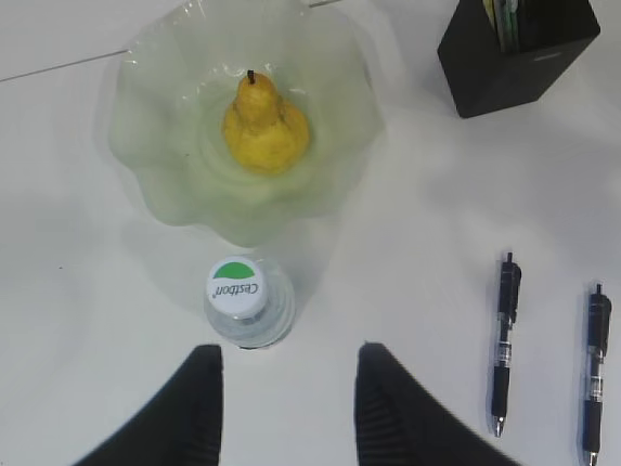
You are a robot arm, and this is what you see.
Which half of the picture (left or right) would you mask so that the black pen holder located at (490, 80) disappears?
Right

Does a band rising from the image's bottom edge touch the bottle cap located at (235, 287) before it touches the yellow pear?
Yes

Which would less easily pass through a narrow gap, the yellow pear or the bottle cap located at (235, 287)?
The yellow pear

A slot cut to match the width of the bottle cap located at (235, 287) is used for the yellow pear. Is the slot too wide or too narrow for it?
Too narrow

A robot must reject the incorrect claim about distance to the camera. Which does it reject: the yellow pear is nearer or the bottle cap located at (235, 287) is nearer?
The yellow pear is nearer

